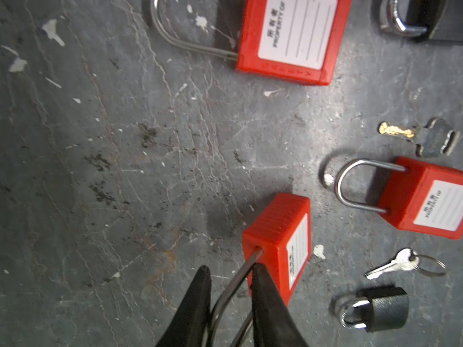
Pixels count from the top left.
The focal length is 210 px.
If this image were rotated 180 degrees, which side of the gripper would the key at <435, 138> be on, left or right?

left

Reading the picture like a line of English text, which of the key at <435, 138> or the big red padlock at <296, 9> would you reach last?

the key

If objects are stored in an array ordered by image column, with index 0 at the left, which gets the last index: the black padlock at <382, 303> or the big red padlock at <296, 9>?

the black padlock

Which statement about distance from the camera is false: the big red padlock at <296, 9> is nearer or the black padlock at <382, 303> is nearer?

the black padlock is nearer

